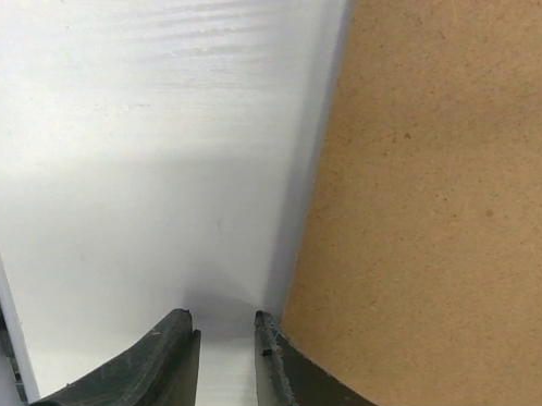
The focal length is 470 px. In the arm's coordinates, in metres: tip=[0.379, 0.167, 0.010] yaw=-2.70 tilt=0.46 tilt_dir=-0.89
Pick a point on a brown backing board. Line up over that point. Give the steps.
Brown backing board: at (496, 291)
Going straight down, the gripper lands at: (223, 317)
Gap right in the image ≈ 0.079 m
Gap up in the image ≈ 0.017 m
Image right, in the arm's axes = (cos(yaw), sin(yaw)) = (cos(-2.70), sin(-2.70)) = (-0.904, -0.427)
Image up, in the arm's axes = (-sin(yaw), cos(yaw)) = (0.427, -0.904)
Move = gap right × image right + gap up × image up = 0.079 × (-0.904, -0.427) + 0.017 × (0.427, -0.904) = (-0.064, -0.049) m
Goal = tip + move = (0.379, 0.167) + (-0.064, -0.049) = (0.315, 0.118) m
Length of the move = √((-0.064)² + (-0.049)²) = 0.081 m
Already lined up (within 0.02 m)? 0.081 ≥ 0.02, so no
